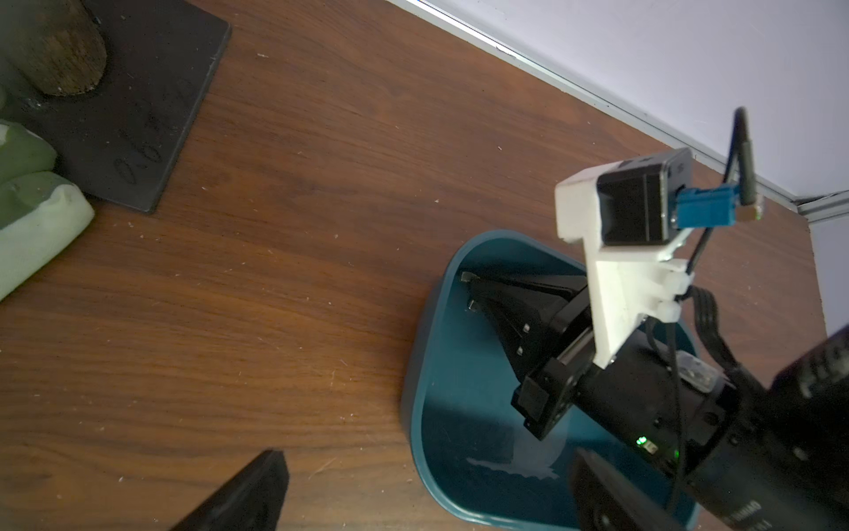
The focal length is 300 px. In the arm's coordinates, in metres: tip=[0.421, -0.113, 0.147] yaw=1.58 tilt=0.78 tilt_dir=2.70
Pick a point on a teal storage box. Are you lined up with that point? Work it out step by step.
Teal storage box: at (496, 476)
Spot straight below the gripper: (353, 403)
Offset right in the picture ≈ 0.109 m
Offset up in the picture ≈ -0.055 m
Picture right, in the arm's axes = (cos(yaw), sin(yaw)) = (cos(1.58), sin(1.58)) = (-0.009, 1.000)
Picture up, in the arm's axes = (-sin(yaw), cos(yaw)) = (-1.000, -0.009)
Move = offset right × picture right + offset up × picture up = 0.109 × (-0.009, 1.000) + (-0.055) × (-1.000, -0.009) = (0.054, 0.109) m
Goal = tip + move = (0.421, -0.113) + (0.054, 0.109) = (0.475, -0.004) m
Distance to move = √(0.054² + 0.109²) = 0.122 m
Lined up (within 0.02 m)? 0.122 ≥ 0.02, so no
